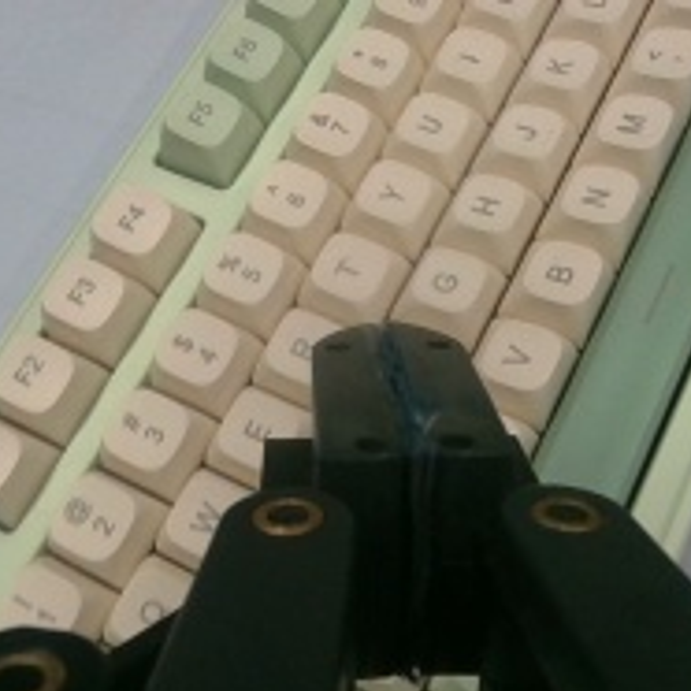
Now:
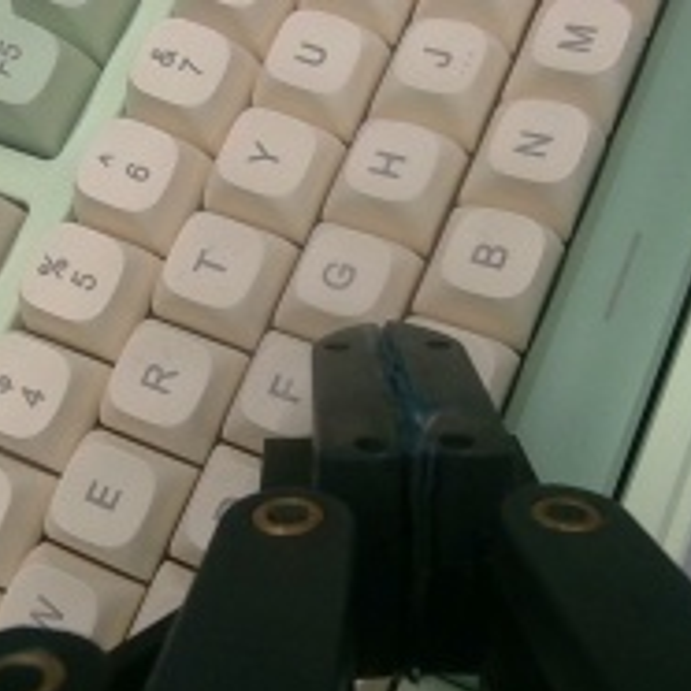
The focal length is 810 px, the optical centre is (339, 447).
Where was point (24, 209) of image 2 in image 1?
[201, 224]
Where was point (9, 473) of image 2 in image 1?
[187, 411]
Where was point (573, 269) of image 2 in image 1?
[622, 289]
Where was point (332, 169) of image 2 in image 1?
[441, 208]
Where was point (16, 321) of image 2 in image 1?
[194, 302]
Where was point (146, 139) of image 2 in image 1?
[303, 176]
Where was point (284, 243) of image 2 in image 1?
[402, 259]
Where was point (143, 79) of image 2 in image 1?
[304, 134]
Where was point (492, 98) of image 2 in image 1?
[565, 163]
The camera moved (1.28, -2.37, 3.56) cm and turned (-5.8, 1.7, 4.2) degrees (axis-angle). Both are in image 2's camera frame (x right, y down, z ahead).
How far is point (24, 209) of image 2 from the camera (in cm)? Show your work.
Same point in image 1: (201, 224)
Lens distortion: small
Without the rotation = (201, 224) rotated by (5.8, -1.7, -4.2) degrees = (151, 144)
Parallax in x = 151 - 24 = 127 px
Pixels from centre = 151 - 339 = -188 px
Depth = (focal length * move right - pixels from centre * move ahead) / parallax = (810 * 1.28 - (-188) * 3.56) / 127 = (1036.8 - (-669.28)) / 127 = 1706.08 / 127 = 13.4 cm
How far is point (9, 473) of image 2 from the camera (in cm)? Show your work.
Same point in image 1: (187, 411)
Lens distortion: small
Without the rotation = (187, 411) rotated by (5.8, -1.7, -4.2) degrees = (155, 340)
Parallax in x = 155 - 9 = 146 px
Pixels from centre = 155 - 339 = -184 px
Depth = (focal length * move right - pixels from centre * move ahead) / parallax = (810 * 1.28 - (-184) * 3.56) / 146 = (1036.8 - (-655.04)) / 146 = 1691.84 / 146 = 11.6 cm
